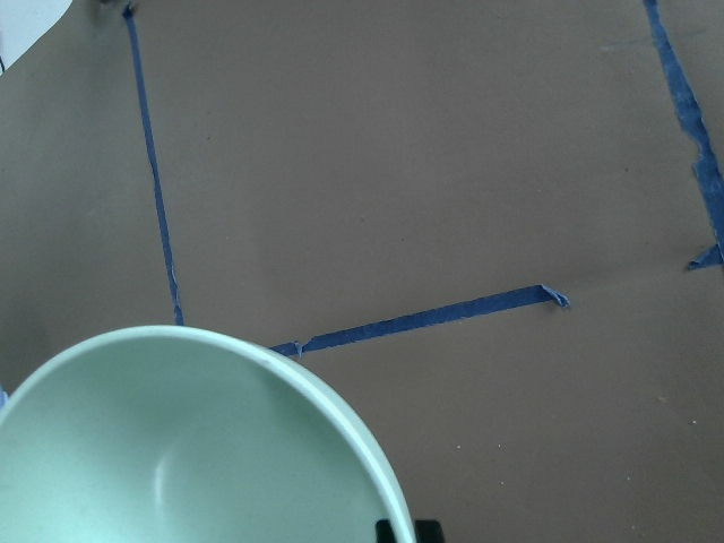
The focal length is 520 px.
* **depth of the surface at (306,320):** 0.382 meters
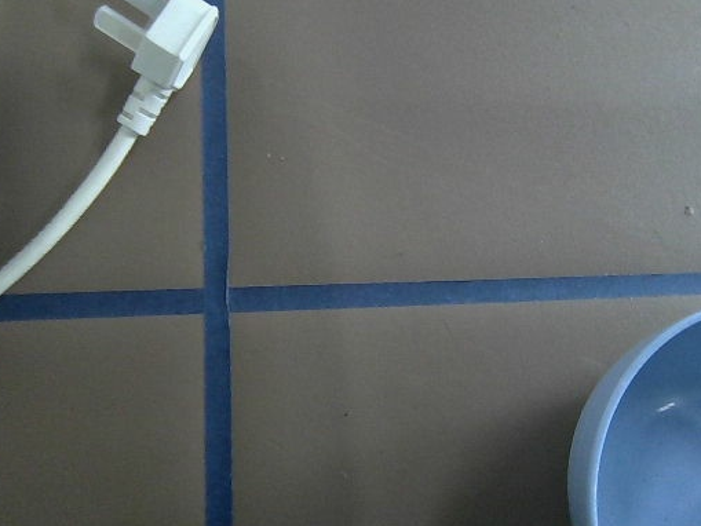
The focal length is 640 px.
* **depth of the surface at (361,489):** 0.246 meters
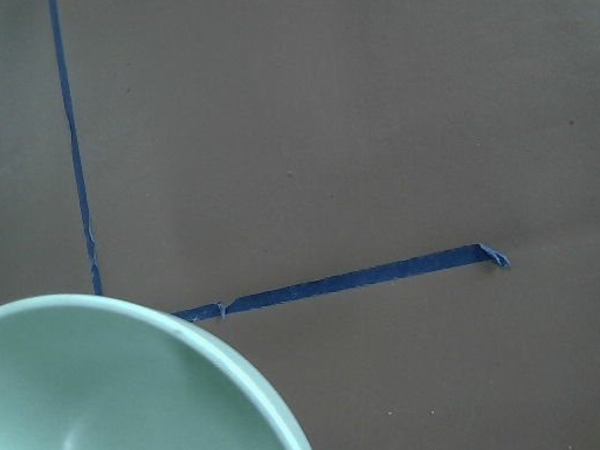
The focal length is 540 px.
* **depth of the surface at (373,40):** 0.326 meters
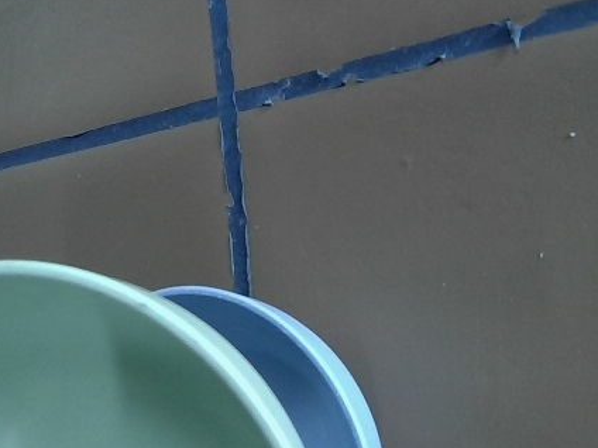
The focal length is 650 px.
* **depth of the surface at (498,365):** 0.245 meters
